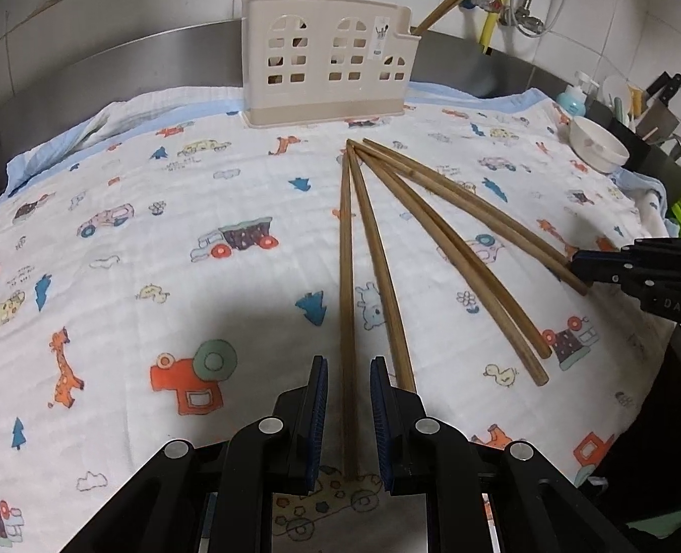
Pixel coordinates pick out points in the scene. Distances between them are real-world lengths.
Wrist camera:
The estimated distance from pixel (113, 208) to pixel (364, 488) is 248 mm.
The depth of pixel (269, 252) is 176 mm.
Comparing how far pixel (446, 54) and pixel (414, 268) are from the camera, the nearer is pixel (414, 268).
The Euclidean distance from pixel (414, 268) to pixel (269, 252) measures 86 mm.
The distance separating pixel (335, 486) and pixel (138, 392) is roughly 97 mm.
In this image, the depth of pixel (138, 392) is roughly 115 mm.
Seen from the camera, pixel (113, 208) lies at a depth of 191 mm.
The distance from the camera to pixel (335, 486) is 102 mm.
